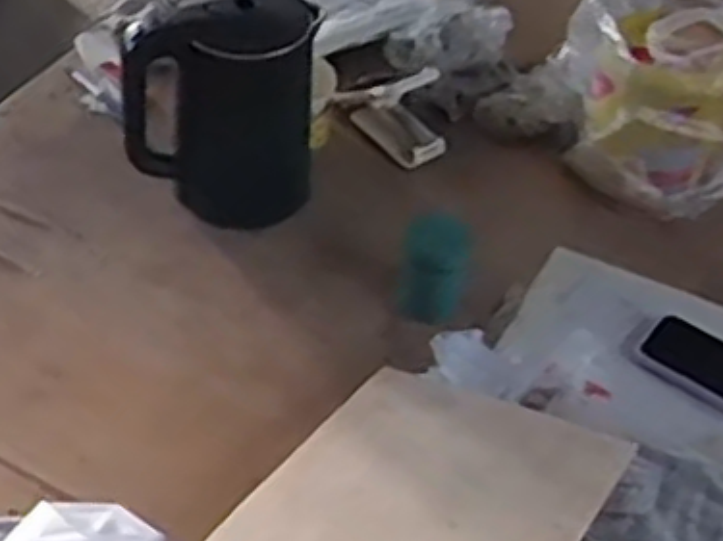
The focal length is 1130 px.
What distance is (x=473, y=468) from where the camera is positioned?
0.912 metres

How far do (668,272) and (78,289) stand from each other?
610 millimetres

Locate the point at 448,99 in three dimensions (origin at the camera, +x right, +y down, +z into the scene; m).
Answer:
(0.106, -0.211, 1.390)

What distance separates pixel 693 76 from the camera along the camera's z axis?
113.7 cm

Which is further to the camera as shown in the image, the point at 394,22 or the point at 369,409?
the point at 394,22

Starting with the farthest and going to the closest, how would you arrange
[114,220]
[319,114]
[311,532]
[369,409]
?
[319,114] → [114,220] → [369,409] → [311,532]

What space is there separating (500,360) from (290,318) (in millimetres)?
225

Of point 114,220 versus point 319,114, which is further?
point 319,114

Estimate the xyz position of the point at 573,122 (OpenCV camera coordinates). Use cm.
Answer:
(25.0, -17.5, 134.2)

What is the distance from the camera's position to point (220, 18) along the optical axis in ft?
3.619

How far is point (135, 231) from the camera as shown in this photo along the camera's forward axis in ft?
3.882

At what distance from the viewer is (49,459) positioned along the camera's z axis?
987 millimetres

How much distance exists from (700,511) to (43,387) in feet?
1.941

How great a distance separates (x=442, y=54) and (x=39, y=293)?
0.568 meters

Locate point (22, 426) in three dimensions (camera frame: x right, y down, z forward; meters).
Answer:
(-0.307, 0.141, 1.011)

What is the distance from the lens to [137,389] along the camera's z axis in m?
1.056

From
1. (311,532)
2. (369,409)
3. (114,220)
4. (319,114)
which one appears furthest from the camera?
(319,114)

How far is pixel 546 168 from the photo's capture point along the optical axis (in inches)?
49.86

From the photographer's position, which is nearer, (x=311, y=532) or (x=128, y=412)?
(x=311, y=532)

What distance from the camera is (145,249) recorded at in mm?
1173

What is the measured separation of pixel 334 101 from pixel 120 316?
381 mm

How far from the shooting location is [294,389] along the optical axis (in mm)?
1056

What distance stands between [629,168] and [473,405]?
1.204ft
